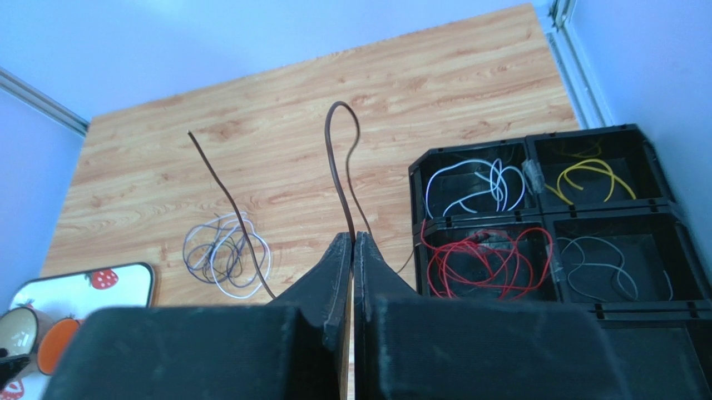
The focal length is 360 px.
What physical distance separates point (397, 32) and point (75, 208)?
0.839m

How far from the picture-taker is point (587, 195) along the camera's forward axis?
1.729ft

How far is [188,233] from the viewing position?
70.9 cm

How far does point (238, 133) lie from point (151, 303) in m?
0.380

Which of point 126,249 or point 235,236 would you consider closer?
point 235,236

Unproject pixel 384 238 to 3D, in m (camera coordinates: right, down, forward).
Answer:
(0.054, 0.065, 0.591)

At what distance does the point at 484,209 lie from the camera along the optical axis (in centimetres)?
56.1

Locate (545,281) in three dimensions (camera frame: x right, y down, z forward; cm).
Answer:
(25.2, 10.8, 46.2)

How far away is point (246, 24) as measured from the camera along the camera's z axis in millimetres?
725

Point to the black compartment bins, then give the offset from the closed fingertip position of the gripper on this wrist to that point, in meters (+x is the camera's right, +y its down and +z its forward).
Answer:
(535, 222), offset (0.238, 0.014, 0.310)

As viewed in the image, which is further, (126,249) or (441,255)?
(126,249)

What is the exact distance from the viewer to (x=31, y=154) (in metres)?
0.845

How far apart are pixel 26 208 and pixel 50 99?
0.925 feet

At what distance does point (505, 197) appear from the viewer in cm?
55.3

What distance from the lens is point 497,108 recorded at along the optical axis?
63.1 centimetres

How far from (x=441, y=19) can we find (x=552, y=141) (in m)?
0.377

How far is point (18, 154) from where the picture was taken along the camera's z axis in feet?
2.689

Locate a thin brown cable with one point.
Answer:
[331,159]
